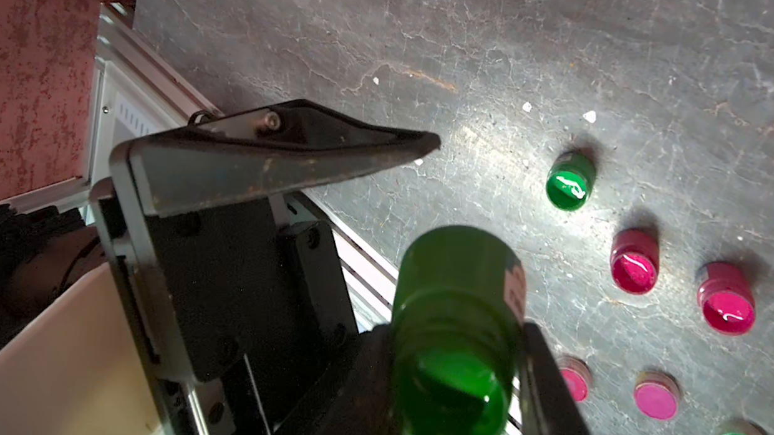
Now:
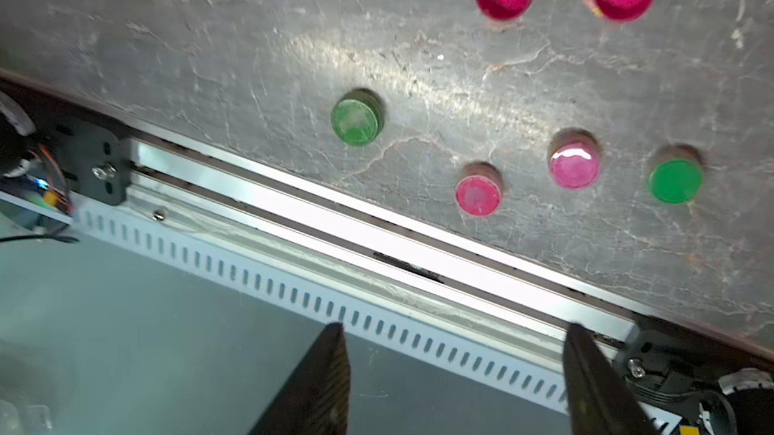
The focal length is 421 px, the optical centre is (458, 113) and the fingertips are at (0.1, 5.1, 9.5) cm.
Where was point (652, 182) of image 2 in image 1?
out of view
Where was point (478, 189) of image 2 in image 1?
[571, 377]
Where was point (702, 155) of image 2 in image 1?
out of view
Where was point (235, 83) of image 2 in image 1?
[414, 227]
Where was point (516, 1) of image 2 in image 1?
[641, 281]
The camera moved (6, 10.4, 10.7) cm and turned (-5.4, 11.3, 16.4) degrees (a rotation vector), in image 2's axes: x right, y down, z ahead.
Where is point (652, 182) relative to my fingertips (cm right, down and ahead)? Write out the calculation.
Match in image 1: out of view, so can't triangulate
Depth by eye ≈ 26.7 cm
Right of the camera ≈ 12.3 cm
Down from the camera ≈ 4.1 cm
Offset = (right, down, depth) - fingertips = (12.3, 4.1, 26.7) - (0.1, 5.1, 9.5) = (12.2, -1.0, 17.2) cm
Between the fingers? no
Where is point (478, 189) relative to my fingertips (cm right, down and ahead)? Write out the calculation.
Match in image 1: (571, 377)
Lens distortion: small, but non-square pixels can throw off triangulation
Depth by eye ≈ 28.5 cm
Right of the camera ≈ 1.3 cm
Down from the camera ≈ 4.8 cm
Offset = (right, down, depth) - fingertips = (1.3, 4.8, 28.5) - (0.1, 5.1, 9.5) = (1.2, -0.3, 19.0) cm
Between the fingers? no
